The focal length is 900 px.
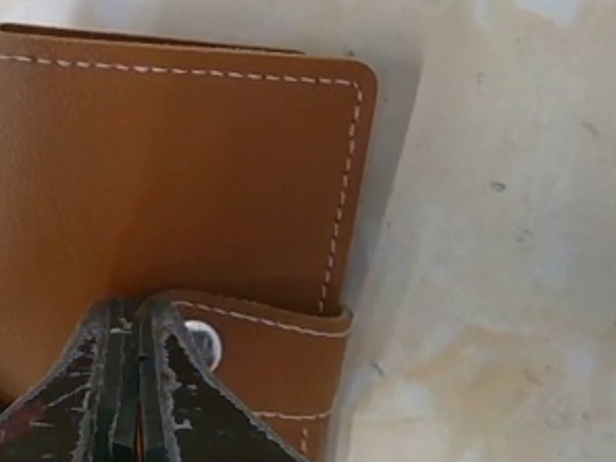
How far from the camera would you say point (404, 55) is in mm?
161

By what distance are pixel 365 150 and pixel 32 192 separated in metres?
0.056

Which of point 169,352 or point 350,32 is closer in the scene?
point 169,352

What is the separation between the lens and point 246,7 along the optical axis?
6.94 inches

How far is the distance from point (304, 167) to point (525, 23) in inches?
1.65

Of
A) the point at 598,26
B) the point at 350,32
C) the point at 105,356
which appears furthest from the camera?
the point at 350,32

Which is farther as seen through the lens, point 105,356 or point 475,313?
point 475,313

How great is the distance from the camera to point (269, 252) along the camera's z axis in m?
0.155

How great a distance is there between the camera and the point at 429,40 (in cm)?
15.8

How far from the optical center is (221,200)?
0.491 feet

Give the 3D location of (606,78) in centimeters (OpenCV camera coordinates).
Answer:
(4.5, -2.4, 14.5)

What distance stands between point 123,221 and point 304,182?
3.1cm

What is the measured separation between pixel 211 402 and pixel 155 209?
54 millimetres

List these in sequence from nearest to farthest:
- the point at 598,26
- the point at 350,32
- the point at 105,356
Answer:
the point at 105,356
the point at 598,26
the point at 350,32

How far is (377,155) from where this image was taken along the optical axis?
0.542 ft

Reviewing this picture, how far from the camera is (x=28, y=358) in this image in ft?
0.486

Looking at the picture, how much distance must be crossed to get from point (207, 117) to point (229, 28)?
4.1 centimetres

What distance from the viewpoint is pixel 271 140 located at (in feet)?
0.490

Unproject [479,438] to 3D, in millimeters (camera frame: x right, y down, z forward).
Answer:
(28, 35, 160)

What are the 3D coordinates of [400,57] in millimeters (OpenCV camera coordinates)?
(16, -31, 161)

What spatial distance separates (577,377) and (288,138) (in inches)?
2.33

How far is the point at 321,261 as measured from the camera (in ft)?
0.522
